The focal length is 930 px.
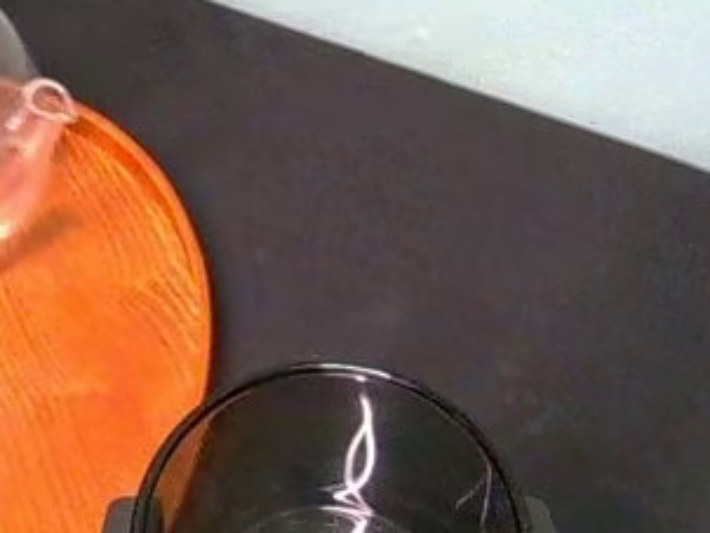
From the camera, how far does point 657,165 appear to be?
0.383 m

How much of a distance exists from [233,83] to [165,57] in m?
0.041

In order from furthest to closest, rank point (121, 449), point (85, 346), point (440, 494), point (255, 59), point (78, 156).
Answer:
point (255, 59)
point (78, 156)
point (85, 346)
point (121, 449)
point (440, 494)

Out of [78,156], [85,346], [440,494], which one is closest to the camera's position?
[440,494]

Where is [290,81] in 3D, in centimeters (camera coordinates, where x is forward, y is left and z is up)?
(42.3, 3.0, 8.5)

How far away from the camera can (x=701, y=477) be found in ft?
0.930

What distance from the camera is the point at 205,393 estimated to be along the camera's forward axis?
0.300 m

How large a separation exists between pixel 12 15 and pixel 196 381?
0.895 feet

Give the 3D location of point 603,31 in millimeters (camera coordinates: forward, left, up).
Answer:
(371, -97, 93)

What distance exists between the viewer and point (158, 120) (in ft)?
1.318

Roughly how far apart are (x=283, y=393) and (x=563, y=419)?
0.461ft

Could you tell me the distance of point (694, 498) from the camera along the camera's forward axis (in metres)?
0.279

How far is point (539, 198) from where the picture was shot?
368mm

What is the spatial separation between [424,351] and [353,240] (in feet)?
0.190

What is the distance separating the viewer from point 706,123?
1.223 feet

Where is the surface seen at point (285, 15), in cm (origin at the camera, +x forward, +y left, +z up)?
(45.5, 3.5, 12.5)

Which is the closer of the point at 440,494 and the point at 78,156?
the point at 440,494

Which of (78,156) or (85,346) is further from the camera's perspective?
(78,156)

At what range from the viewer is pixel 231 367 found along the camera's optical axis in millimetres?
309

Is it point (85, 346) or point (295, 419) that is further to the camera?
point (85, 346)

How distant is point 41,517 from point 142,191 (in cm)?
14.2

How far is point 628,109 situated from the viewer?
1.269ft

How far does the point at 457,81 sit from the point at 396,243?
11.0 centimetres
